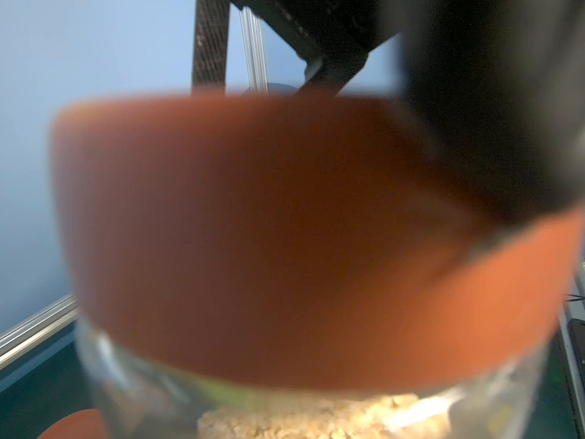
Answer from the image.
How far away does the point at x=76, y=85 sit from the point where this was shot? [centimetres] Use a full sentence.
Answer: The point at x=76, y=85 appears at a camera distance of 41.9 centimetres.
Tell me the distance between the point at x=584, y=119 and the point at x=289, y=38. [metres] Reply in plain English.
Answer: Straight-line distance, the point at x=584, y=119 to the point at x=289, y=38: 0.082 metres.
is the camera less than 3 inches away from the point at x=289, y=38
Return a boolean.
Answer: False
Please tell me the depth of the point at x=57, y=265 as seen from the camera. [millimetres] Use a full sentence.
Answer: Relative to the camera, the point at x=57, y=265 sits at a depth of 432 millimetres.
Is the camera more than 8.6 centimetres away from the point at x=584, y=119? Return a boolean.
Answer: False
